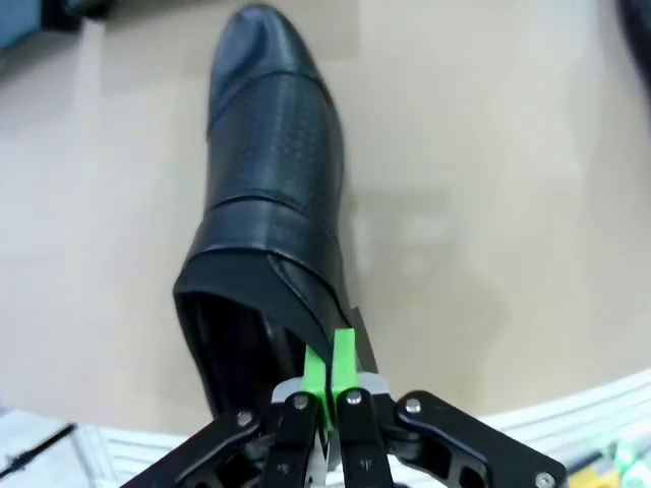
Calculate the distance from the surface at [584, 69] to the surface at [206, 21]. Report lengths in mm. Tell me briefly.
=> They're about 310 mm apart.
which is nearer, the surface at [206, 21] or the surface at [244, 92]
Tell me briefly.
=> The surface at [244, 92] is nearer.
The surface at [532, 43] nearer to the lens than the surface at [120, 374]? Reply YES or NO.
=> YES.
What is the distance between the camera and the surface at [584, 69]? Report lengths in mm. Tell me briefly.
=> Approximately 227 mm.
